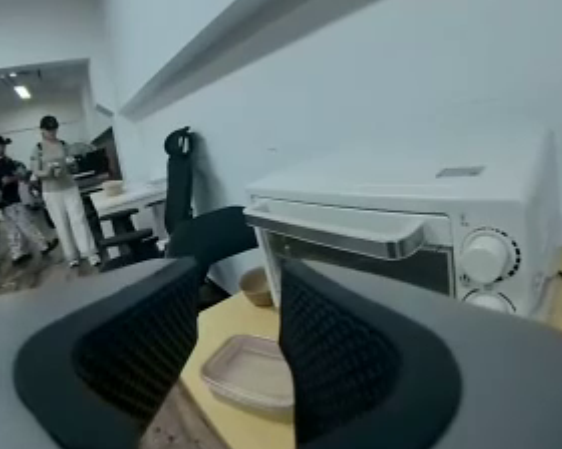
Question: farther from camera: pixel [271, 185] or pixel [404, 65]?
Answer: Pixel [404, 65]

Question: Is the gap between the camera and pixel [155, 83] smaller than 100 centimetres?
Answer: No

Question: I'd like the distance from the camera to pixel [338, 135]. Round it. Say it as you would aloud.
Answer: Ninety-four centimetres

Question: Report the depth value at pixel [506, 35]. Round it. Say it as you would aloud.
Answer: Forty-nine centimetres

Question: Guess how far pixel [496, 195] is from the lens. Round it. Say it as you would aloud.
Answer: Thirty centimetres

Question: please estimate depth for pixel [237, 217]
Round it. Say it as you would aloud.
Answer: One hundred twenty-five centimetres

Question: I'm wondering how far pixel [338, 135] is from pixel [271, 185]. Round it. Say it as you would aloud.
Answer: Forty-seven centimetres

